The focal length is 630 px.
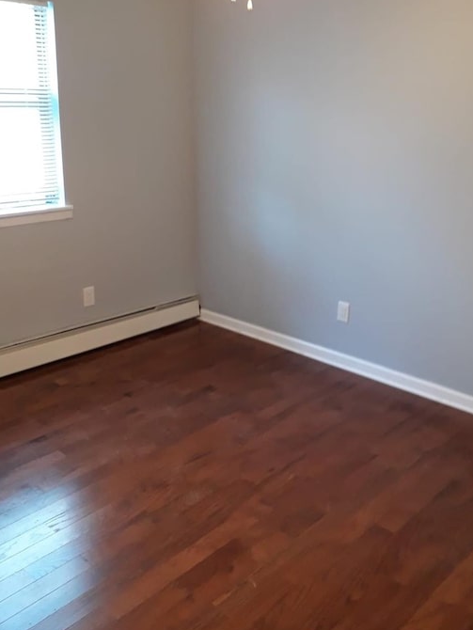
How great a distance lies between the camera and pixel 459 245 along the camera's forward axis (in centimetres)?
291

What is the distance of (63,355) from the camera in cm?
361

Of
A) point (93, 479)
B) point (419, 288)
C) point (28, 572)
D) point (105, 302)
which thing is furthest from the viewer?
point (105, 302)

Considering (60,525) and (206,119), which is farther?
(206,119)

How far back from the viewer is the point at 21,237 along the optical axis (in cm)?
331

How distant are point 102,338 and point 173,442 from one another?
1202 millimetres

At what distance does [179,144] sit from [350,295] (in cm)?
146

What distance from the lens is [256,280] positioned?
12.8 feet

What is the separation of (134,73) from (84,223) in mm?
908

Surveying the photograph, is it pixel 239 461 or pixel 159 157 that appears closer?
pixel 239 461

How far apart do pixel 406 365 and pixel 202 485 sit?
1357mm

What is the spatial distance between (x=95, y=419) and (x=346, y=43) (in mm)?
2216

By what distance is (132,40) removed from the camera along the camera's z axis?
352 centimetres

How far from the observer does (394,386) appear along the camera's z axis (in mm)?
3320

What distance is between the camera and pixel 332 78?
10.5 ft

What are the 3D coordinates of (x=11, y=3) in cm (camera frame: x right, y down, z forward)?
(-109, -152, 303)

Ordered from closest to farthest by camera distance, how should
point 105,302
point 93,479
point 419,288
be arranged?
point 93,479
point 419,288
point 105,302

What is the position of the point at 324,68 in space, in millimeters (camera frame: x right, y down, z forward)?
(460, -1285, 3207)

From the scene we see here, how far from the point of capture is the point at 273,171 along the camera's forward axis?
11.8ft

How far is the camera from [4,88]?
3105 millimetres

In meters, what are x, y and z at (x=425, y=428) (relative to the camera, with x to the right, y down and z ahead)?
(0.88, 0.53, 2.92)

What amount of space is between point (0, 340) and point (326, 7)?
2412 millimetres

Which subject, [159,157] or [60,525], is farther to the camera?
[159,157]
